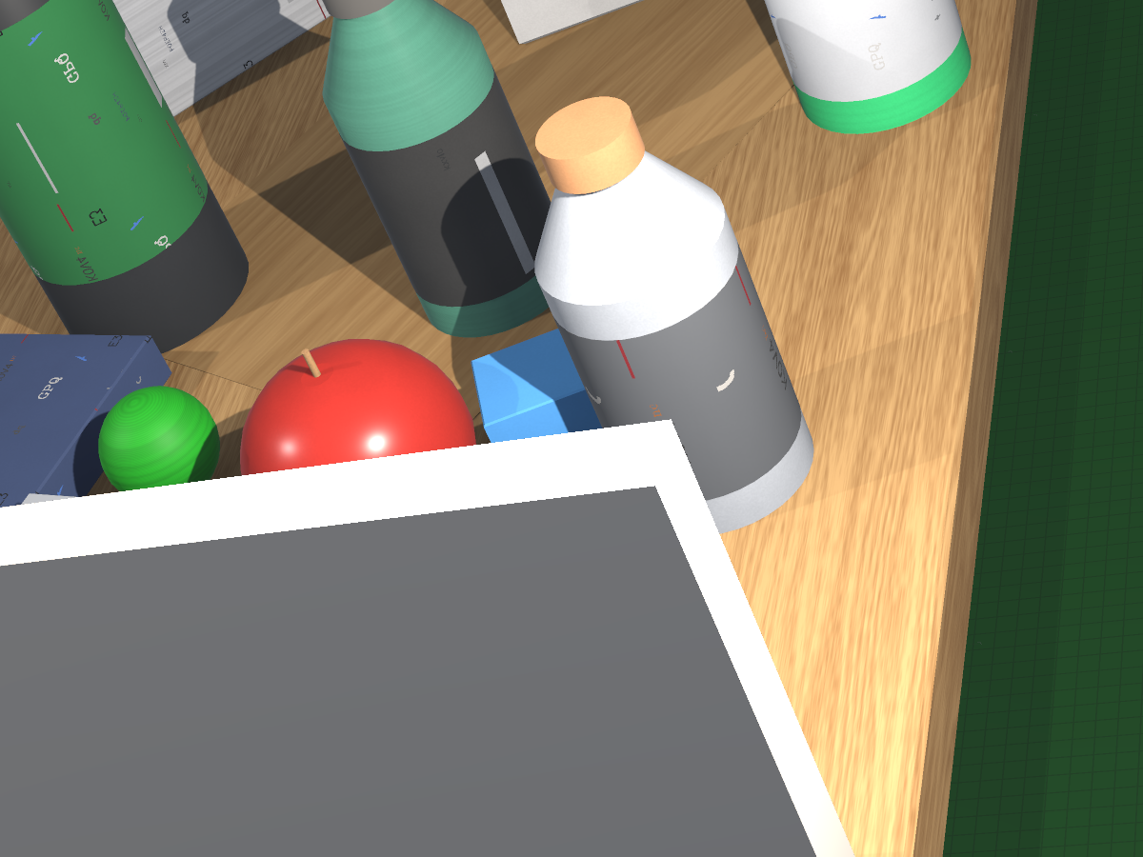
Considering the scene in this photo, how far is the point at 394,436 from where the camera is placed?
2.839 ft

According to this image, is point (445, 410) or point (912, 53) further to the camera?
point (912, 53)

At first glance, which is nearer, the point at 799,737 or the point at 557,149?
the point at 799,737

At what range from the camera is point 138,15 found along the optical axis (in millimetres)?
1161

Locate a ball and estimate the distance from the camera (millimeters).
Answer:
[158,440], 949 millimeters

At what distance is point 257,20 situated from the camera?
1192 millimetres

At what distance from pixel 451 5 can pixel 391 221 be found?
0.788 ft

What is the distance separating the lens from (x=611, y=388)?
83.7 cm

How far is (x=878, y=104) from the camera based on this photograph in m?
0.995

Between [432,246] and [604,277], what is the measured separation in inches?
6.63

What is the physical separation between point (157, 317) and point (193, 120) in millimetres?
166

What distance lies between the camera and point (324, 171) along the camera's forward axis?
1.113 meters

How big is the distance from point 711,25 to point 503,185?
0.582 feet

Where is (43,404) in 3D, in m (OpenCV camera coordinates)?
(-0.197, -0.009, 1.017)

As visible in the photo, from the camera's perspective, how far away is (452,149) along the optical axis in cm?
94.0

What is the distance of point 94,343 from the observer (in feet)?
3.401

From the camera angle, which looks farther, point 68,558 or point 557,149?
point 557,149

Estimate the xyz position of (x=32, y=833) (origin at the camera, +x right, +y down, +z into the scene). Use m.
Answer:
(-0.134, 0.101, 0.680)
